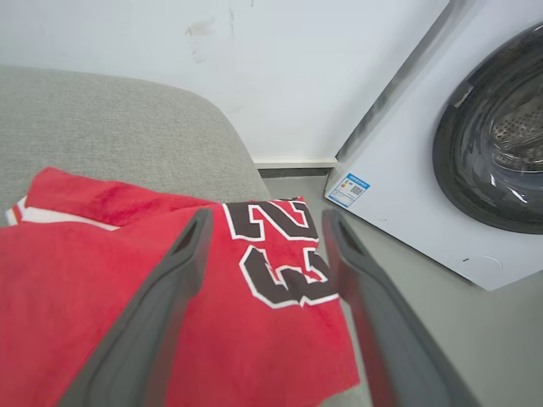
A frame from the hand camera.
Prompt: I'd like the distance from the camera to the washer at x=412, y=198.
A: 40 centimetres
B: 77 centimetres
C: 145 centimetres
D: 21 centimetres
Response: B

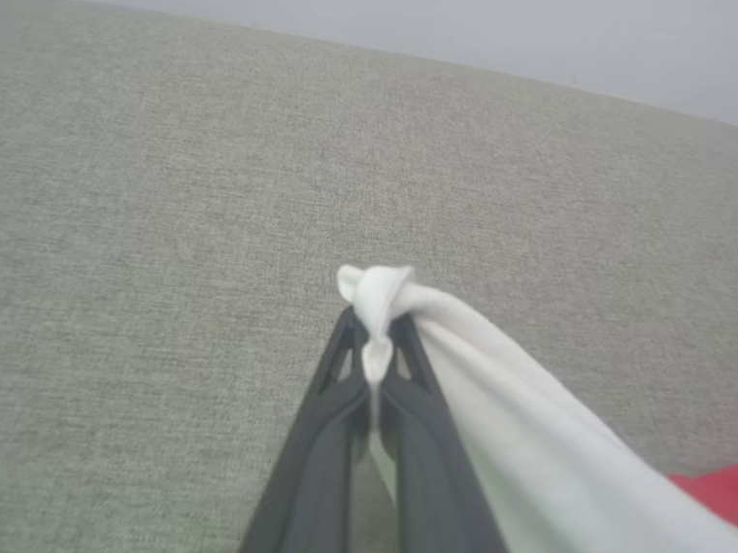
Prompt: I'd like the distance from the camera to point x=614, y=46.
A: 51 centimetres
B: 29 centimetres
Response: A

